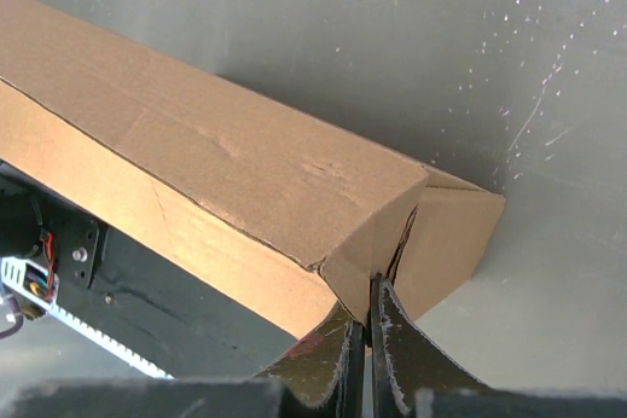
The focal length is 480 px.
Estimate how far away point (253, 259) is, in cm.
15.8
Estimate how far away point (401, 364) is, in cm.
8.3
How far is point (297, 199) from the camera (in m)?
0.146
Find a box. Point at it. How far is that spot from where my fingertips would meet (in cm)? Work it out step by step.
Where the fingertips would meet: at (369, 288), depth: about 14.9 cm
Box: at (276, 204), depth: about 14.4 cm
Forward = object depth - fingertip depth = 14.4 - 14.9 = -0.5 cm
Right of the fingertips: about -2.8 cm
Down from the fingertips: about -2.6 cm
Total distance = sqrt(forward^2 + right^2 + down^2) = sqrt((-0.5)^2 + (-2.8)^2 + (-2.6)^2) = 3.9 cm
